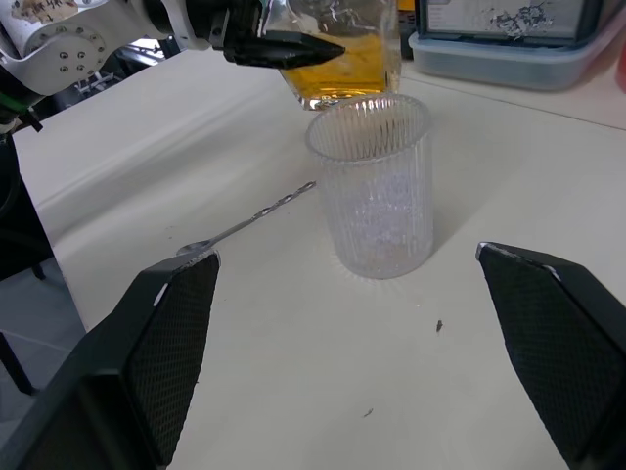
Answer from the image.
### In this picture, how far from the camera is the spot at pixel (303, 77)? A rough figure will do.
~30 cm

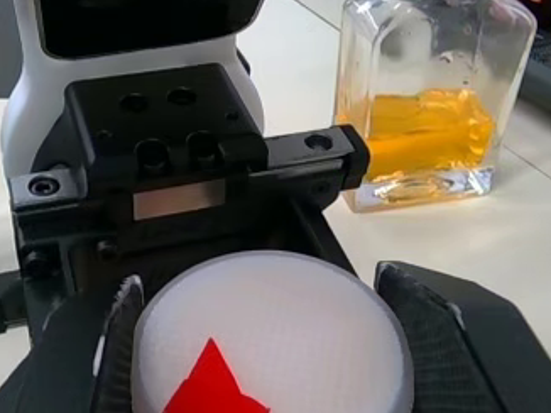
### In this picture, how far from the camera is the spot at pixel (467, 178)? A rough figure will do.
~42 cm

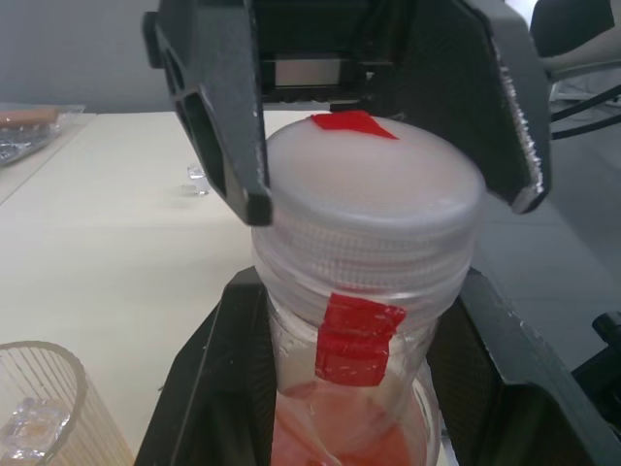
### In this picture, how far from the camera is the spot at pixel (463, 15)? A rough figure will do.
~7 cm

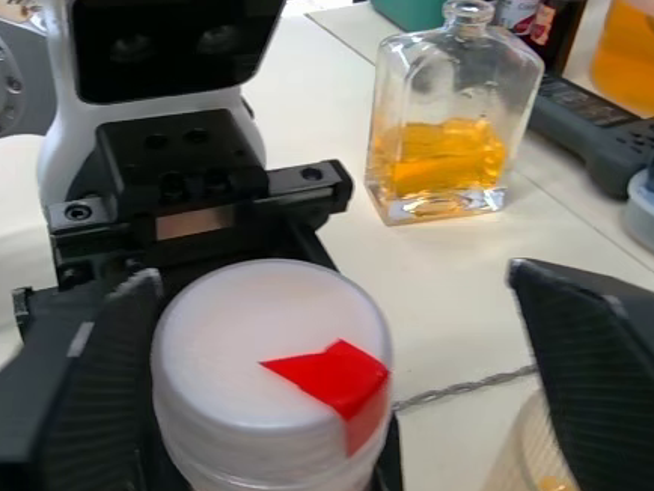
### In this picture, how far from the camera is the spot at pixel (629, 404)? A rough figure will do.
~7 cm

